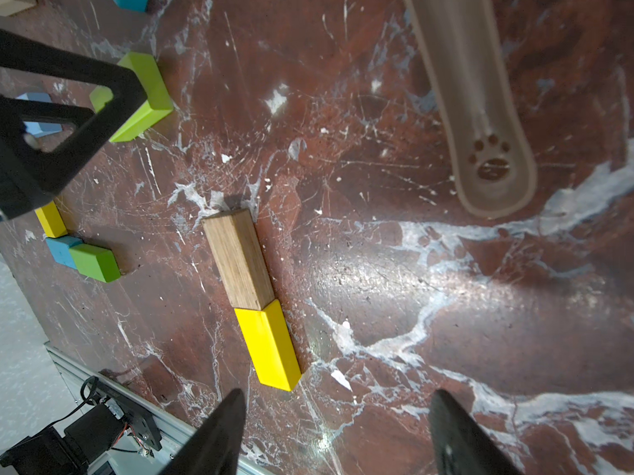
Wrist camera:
Prompt: camera to the spot at pixel (247, 431) longer than camera to the spot at pixel (383, 198)? Reply YES or NO.
Response: YES

Prompt: If I'm looking through this camera, how far away is the spot at pixel (563, 8)? (Unit: centimeters)
Response: about 7.9 centimeters

Prompt: Checking: how far is the spot at pixel (45, 165) from the spot at pixel (563, 8)? (Unit: centimeters)
Response: about 19.2 centimeters

